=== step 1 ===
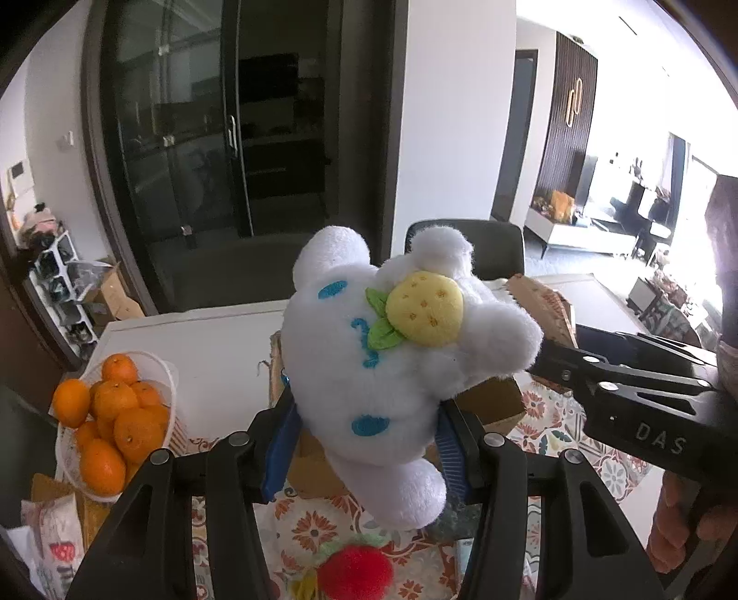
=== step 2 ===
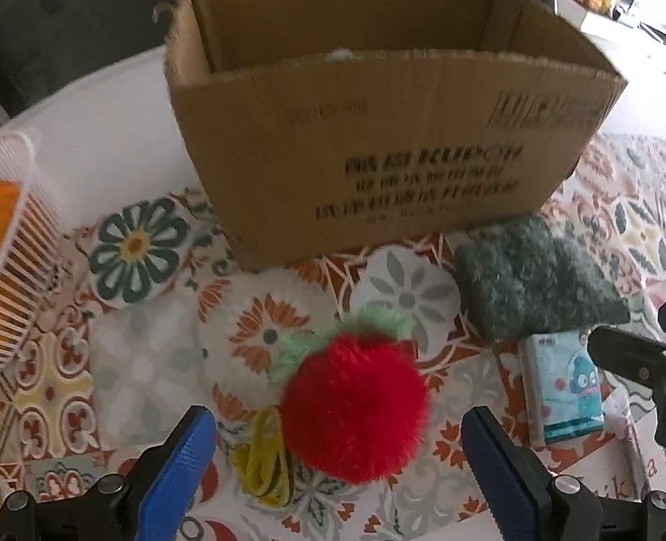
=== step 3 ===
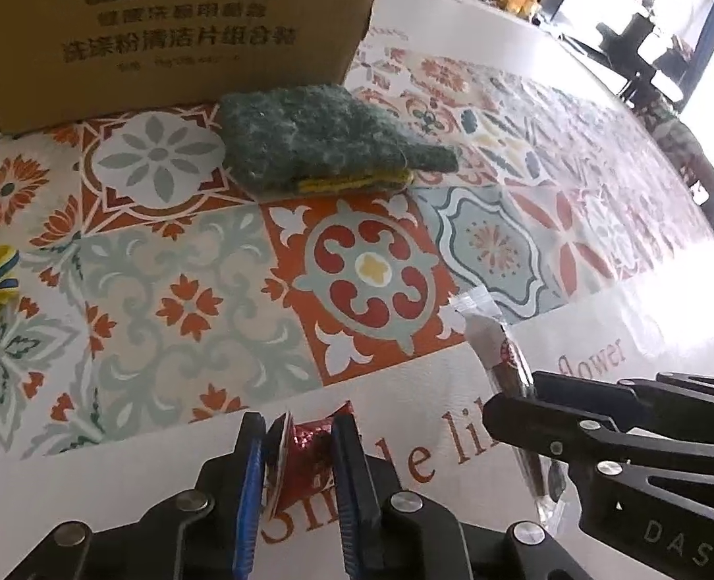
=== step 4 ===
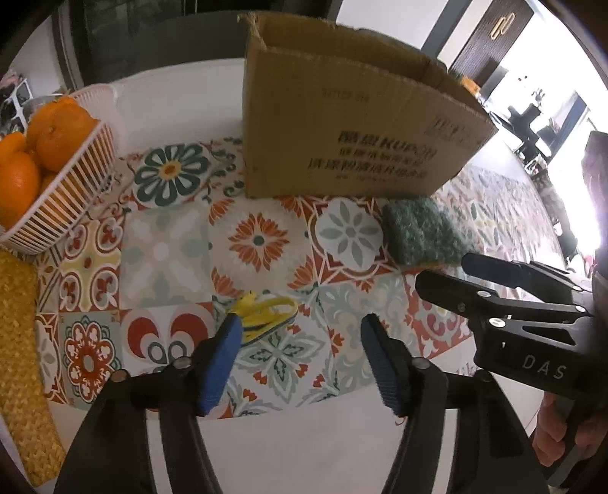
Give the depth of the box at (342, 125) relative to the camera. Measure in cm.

I'd say 14.7 cm.

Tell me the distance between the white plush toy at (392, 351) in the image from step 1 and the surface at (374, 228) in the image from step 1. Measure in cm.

158.6 cm or so.

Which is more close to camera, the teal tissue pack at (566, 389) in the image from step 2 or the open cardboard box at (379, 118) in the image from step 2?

Pretty sure it's the open cardboard box.

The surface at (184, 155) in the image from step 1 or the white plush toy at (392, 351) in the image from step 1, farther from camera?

The surface at (184, 155) in the image from step 1 lies farther out.

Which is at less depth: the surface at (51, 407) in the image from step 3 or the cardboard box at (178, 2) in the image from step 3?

The nearer one is the surface at (51, 407) in the image from step 3.

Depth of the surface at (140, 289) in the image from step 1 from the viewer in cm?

About 131.9 cm from the camera.

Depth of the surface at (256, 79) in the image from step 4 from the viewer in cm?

10.4 cm or so.

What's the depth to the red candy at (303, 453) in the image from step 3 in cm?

Roughly 12.0 cm.

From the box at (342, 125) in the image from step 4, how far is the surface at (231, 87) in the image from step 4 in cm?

Just about 27.7 cm.

